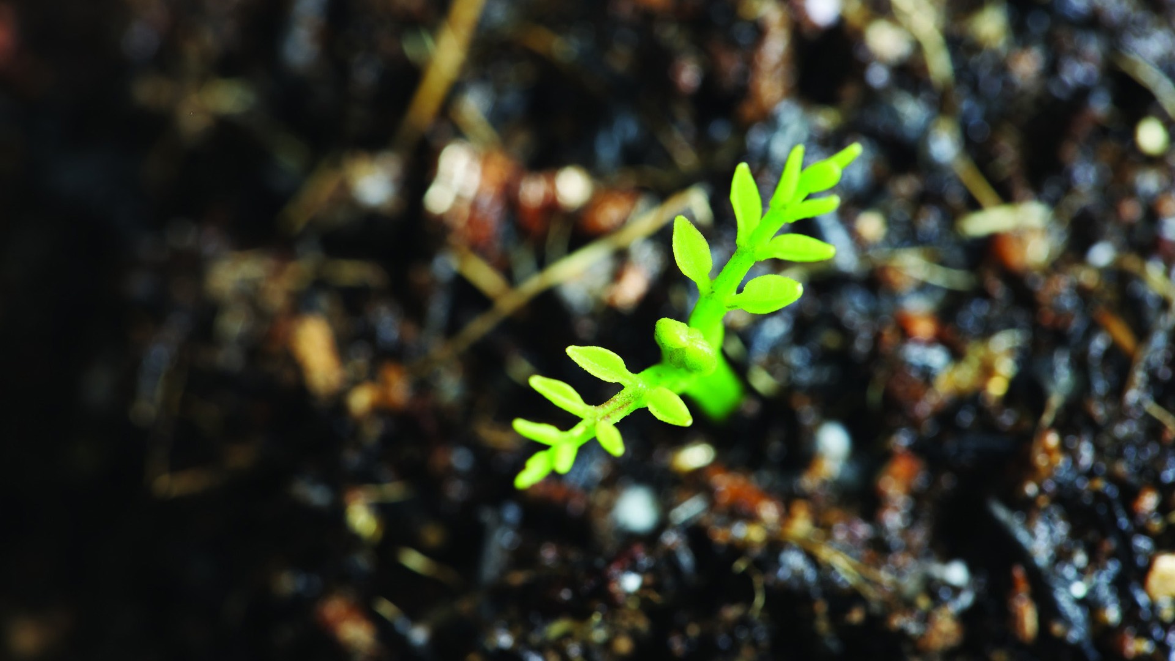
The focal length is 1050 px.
Question: Compare the point at 373,208 with the green leaf at 745,202: which one is closer to the camera?
Answer: the green leaf at 745,202

Question: Please tell me the depth of the young sprout as seen from the camera. (in centimetres)
Answer: 6.2 centimetres

Question: How far is the point at 743,141 from where the picture was taken (centimetres)?
Answer: 8.2 centimetres

Question: Tell me the distance between the camera and the point at 564,532. (in centimetres)
Answer: 7.4 centimetres

Question: Give an estimate of the distance between the young sprout at 704,322 and the green leaf at 745,202. (in centimetres)
Answer: 0.7 centimetres

Question: Taking 10 centimetres as the threshold, is the point at 1063,46 beyond it from the camera? Reply YES or NO.
Answer: NO

